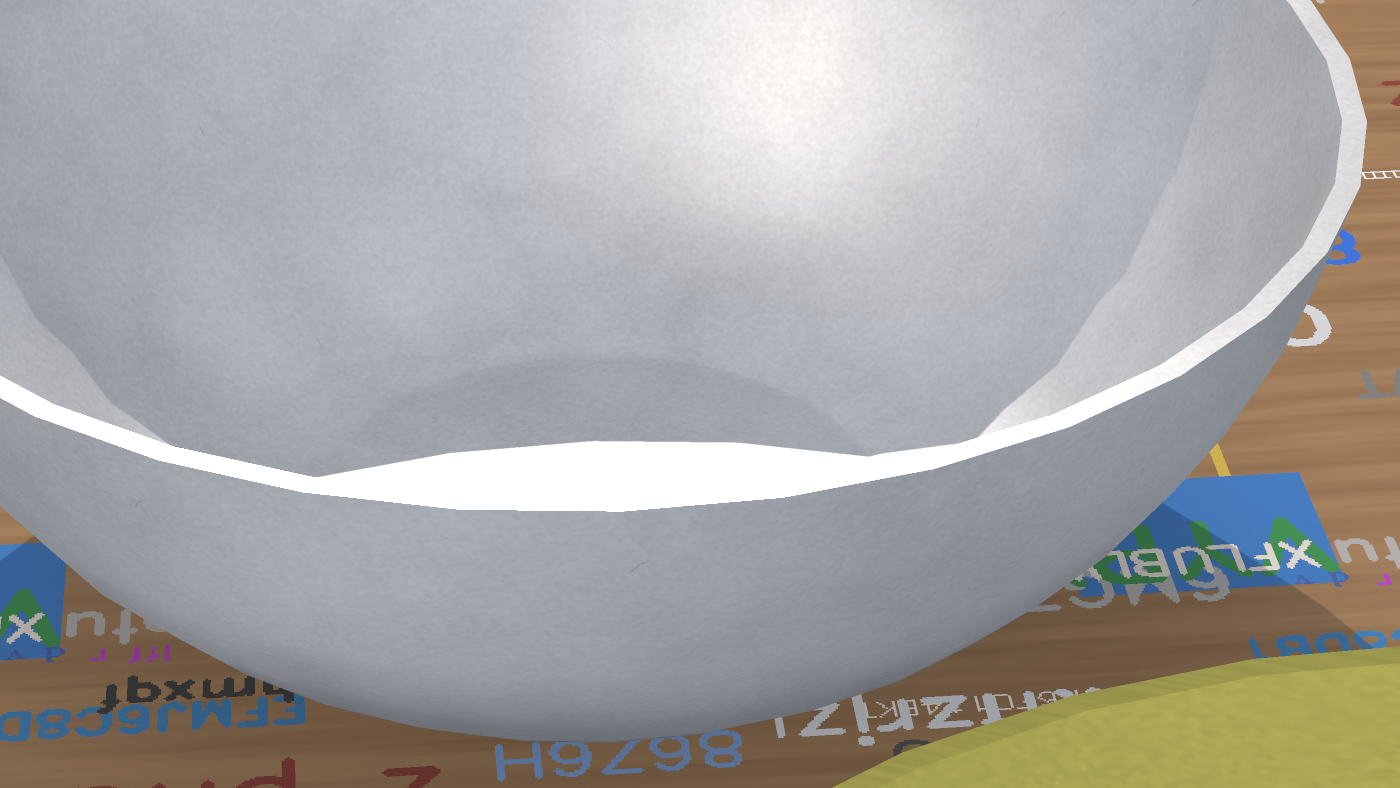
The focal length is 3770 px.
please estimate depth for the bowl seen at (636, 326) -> Approximately 543 millimetres.
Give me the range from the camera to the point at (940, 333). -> Approximately 529 millimetres.
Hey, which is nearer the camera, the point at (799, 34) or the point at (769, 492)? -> The point at (769, 492).
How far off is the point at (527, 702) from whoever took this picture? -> Approximately 422 millimetres.
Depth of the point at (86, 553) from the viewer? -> Approximately 426 millimetres.
